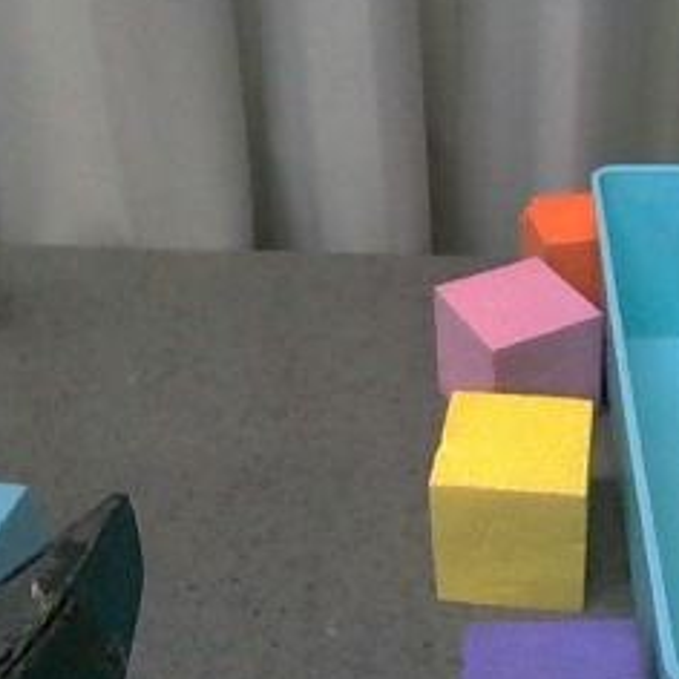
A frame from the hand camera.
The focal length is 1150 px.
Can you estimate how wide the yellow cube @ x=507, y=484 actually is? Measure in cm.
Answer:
Approximately 5.9 cm
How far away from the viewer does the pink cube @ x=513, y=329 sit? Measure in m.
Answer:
Approximately 0.526 m
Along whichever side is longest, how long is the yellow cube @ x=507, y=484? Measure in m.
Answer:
Approximately 0.084 m
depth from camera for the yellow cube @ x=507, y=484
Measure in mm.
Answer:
Approximately 430 mm
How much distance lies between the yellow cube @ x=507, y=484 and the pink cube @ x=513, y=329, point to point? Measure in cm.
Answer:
Approximately 11.0 cm
